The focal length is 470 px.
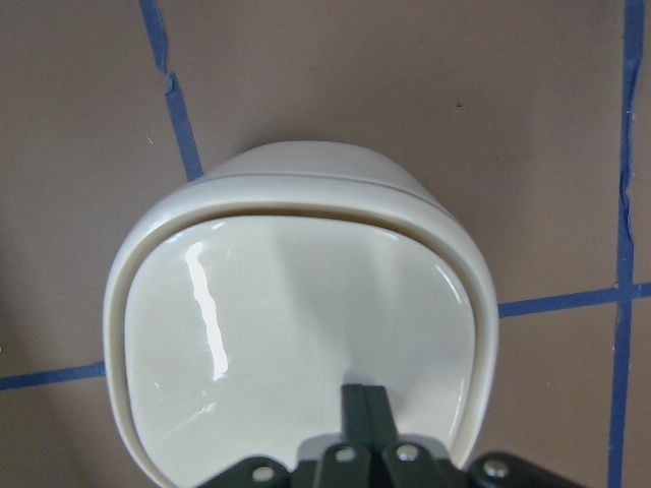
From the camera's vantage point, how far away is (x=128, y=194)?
27.6 centimetres

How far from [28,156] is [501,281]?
28.7 cm

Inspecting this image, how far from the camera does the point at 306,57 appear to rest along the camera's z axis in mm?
247

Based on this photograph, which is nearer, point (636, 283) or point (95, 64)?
point (95, 64)

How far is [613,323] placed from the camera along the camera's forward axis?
11.67 inches

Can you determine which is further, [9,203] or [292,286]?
[9,203]

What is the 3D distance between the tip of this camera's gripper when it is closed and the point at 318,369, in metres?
0.024

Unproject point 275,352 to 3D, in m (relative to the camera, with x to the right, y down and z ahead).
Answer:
(-0.017, 0.035, 0.151)

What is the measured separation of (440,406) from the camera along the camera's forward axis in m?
0.157

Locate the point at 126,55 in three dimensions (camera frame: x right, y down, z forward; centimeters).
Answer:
(-10.6, -9.9, 24.9)

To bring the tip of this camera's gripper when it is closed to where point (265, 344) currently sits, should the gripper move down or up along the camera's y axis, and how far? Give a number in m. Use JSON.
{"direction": "up", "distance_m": 0.026}

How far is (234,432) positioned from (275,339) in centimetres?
4.0

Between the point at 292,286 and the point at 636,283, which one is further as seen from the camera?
the point at 636,283

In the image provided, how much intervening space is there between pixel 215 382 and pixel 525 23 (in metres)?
0.225

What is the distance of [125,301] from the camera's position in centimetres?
14.8

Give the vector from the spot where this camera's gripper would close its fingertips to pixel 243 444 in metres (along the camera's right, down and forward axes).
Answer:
(-0.041, 0.012, 0.004)

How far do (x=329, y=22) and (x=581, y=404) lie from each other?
28.9 centimetres

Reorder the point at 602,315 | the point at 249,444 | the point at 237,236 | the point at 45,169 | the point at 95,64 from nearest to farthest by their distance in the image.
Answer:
the point at 237,236 < the point at 249,444 < the point at 95,64 < the point at 45,169 < the point at 602,315

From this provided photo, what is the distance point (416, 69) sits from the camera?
24.8 cm

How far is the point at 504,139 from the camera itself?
25.9 centimetres

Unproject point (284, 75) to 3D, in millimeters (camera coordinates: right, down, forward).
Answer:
(-23, -89, 250)

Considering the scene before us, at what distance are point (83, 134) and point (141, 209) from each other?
51 mm

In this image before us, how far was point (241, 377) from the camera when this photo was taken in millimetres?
154

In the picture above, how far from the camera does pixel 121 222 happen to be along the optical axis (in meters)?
0.282

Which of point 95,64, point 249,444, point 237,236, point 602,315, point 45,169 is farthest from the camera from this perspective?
point 602,315

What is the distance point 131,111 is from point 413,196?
0.185 m

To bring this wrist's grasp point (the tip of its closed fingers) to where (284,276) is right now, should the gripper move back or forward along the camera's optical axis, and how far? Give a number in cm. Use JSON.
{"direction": "back", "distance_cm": 1.9}
